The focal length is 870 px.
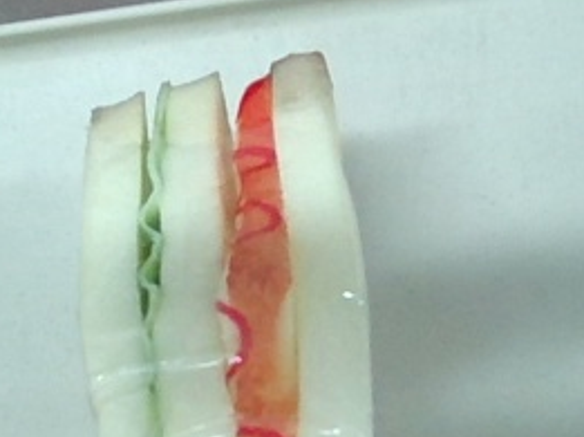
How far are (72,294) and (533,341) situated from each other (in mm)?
144

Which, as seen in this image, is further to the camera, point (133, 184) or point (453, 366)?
point (453, 366)

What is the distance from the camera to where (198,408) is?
0.13m

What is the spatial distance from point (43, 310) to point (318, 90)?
13.8 cm

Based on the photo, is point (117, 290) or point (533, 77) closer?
point (117, 290)

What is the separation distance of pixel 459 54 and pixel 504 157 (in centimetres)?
3.4

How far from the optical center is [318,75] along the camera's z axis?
178 millimetres

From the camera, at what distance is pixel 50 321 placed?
0.27m

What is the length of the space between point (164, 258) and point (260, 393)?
3.1 centimetres

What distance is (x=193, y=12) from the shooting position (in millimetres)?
264

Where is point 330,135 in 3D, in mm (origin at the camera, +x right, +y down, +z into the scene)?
(7, -15, 166)

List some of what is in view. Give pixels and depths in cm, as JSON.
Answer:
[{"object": "sandwich", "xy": [229, 402], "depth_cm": 13.3}]

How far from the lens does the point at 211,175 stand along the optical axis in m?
0.16

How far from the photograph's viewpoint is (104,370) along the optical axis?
5.49 inches

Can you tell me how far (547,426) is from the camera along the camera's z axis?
270mm

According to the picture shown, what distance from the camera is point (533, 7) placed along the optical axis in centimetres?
26.3

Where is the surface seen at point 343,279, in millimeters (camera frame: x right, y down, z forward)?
(9, 10, 145)
